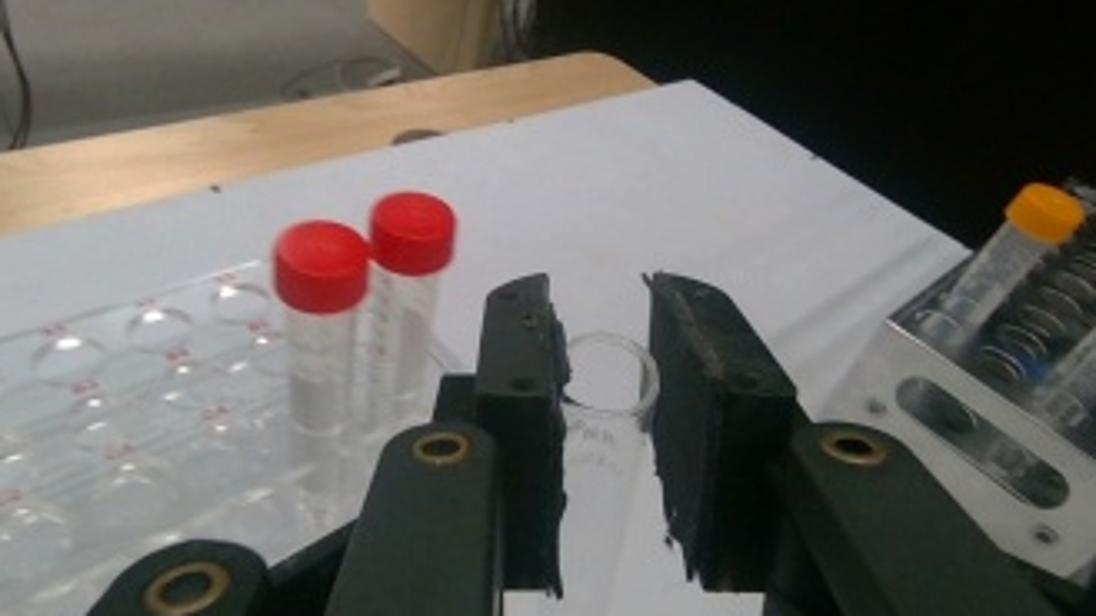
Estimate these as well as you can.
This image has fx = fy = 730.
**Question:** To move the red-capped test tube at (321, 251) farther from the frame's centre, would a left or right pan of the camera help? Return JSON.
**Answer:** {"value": "right"}

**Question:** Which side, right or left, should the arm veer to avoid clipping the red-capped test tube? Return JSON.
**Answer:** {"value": "right"}

